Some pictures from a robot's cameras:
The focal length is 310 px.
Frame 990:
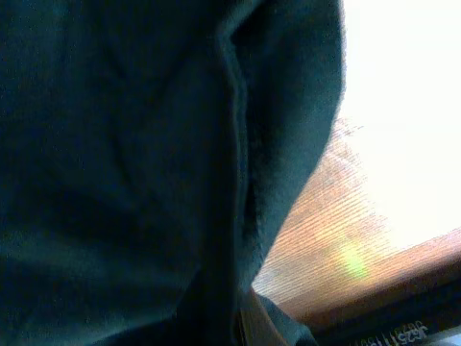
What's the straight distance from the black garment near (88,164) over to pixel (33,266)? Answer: Approximately 7.9cm.
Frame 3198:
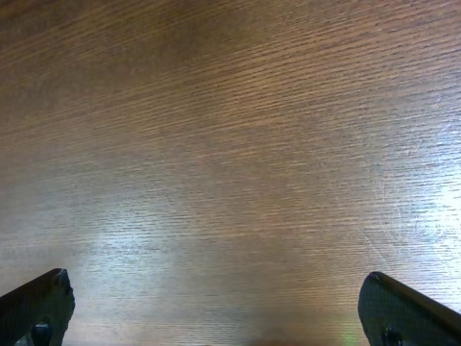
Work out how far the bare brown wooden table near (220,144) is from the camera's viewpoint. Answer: Approximately 19.8cm.
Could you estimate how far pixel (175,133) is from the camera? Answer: Approximately 20.3cm.
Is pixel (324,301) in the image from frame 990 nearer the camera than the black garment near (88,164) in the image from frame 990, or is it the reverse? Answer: The black garment near (88,164) in the image from frame 990.
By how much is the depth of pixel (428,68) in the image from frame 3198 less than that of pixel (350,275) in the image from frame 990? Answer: 3.1cm.
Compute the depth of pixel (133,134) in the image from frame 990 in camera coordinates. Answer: Approximately 13.0cm.
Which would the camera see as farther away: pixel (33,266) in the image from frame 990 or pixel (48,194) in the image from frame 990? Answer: Pixel (33,266) in the image from frame 990.
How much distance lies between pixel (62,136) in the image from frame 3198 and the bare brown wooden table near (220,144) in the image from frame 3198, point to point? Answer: Approximately 12.3cm.
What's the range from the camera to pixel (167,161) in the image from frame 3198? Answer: Approximately 21.3cm.
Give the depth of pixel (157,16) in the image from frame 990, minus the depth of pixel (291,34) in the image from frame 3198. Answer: -6.1cm.
